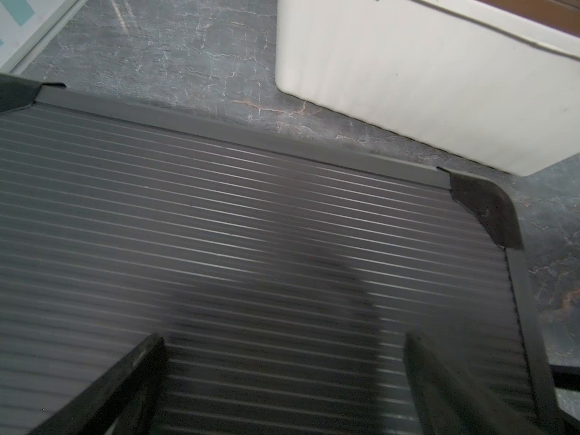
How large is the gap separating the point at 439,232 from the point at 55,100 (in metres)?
0.225

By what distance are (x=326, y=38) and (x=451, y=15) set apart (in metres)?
0.086

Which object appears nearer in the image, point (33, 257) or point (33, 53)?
point (33, 257)

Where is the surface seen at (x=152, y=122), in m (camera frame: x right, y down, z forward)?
(-0.080, -0.052, 0.139)

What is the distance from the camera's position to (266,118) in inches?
10.43

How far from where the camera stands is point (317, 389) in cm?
10.1

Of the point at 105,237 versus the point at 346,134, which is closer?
the point at 105,237

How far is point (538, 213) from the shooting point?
0.906 feet

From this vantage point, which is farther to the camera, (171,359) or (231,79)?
(231,79)

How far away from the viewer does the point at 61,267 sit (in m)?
0.104

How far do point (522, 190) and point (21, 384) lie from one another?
1.386 feet

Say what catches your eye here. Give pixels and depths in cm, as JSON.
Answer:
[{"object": "brown lid", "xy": [571, 23], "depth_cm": 14.9}]

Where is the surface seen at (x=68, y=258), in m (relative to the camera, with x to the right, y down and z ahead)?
(-0.099, 0.017, 0.106)

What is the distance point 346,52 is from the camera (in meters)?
0.203

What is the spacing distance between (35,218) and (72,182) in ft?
0.071

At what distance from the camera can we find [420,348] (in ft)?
0.290

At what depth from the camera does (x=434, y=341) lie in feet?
0.374

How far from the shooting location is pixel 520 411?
0.115m
